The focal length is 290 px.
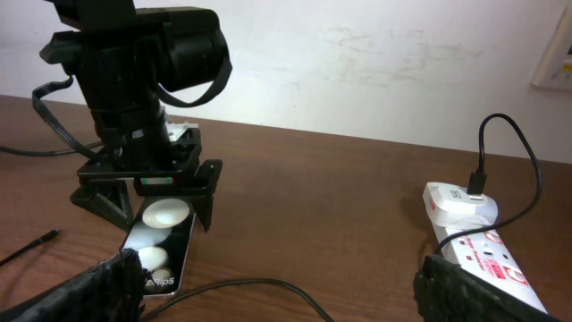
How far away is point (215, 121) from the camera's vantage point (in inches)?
26.07

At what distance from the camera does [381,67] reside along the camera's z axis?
554 millimetres

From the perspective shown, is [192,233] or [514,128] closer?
[192,233]

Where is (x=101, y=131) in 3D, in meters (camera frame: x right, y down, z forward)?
(-0.155, -0.024, 0.245)

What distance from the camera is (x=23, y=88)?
0.72 meters

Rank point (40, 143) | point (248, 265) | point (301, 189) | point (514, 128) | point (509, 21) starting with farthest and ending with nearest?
point (514, 128) → point (40, 143) → point (509, 21) → point (301, 189) → point (248, 265)

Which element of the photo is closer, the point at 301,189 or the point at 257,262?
the point at 257,262

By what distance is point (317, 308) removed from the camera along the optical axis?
27.0cm

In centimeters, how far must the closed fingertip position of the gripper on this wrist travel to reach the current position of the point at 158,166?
21.0

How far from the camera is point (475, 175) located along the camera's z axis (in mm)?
370

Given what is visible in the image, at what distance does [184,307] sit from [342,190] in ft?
0.89

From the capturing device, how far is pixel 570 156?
0.56 m

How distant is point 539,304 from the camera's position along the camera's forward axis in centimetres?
26.2

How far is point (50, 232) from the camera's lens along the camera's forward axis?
1.084ft

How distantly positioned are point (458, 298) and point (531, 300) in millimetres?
277

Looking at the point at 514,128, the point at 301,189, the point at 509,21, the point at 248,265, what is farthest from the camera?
the point at 514,128

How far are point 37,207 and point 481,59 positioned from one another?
733mm

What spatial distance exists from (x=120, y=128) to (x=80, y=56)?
0.06 metres

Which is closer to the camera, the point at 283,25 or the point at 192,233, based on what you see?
the point at 192,233

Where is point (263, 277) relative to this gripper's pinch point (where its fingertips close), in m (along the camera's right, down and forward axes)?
(-0.021, 0.086, 0.203)

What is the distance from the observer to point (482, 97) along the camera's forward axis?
0.55 metres

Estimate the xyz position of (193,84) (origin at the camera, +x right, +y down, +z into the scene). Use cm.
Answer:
(-8.3, -6.9, 26.6)

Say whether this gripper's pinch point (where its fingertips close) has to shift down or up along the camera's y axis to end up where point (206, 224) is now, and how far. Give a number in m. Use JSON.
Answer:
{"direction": "down", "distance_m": 0.035}

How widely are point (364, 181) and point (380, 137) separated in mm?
182

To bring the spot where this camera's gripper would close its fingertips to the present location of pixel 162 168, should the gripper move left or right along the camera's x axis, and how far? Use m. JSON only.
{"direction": "left", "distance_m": 0.111}

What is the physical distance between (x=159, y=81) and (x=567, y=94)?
26.59 inches

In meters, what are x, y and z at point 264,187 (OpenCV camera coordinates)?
(-0.028, 0.042, 0.442)
